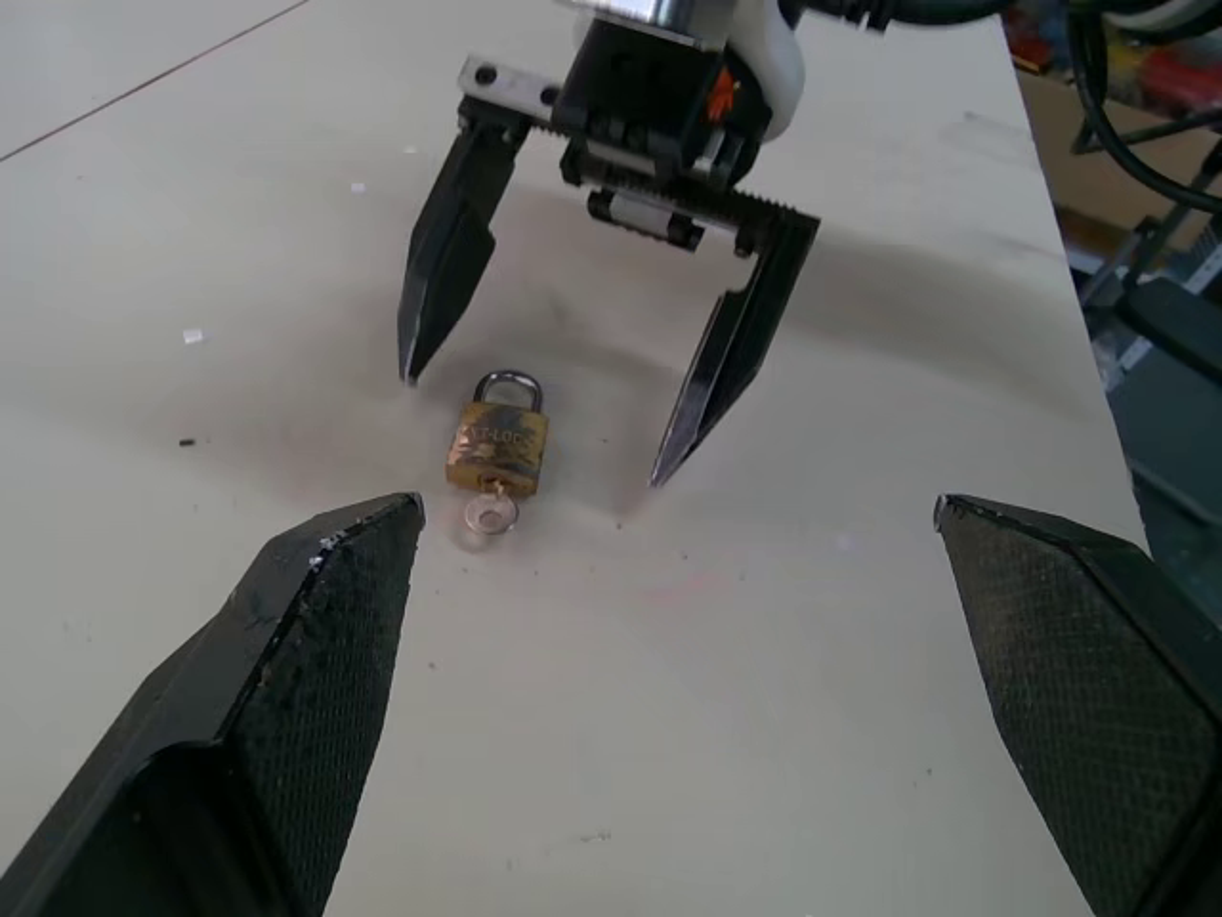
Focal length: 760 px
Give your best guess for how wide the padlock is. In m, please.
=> 0.022
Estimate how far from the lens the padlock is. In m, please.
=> 0.192
